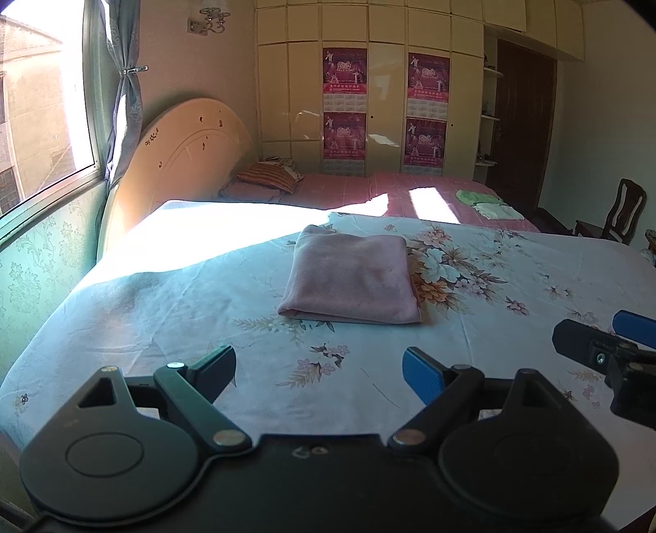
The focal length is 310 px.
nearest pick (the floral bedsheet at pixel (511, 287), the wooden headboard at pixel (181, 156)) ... the floral bedsheet
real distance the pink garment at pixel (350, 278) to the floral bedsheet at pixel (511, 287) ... 1.2 ft
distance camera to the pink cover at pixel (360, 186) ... 6.9 ft
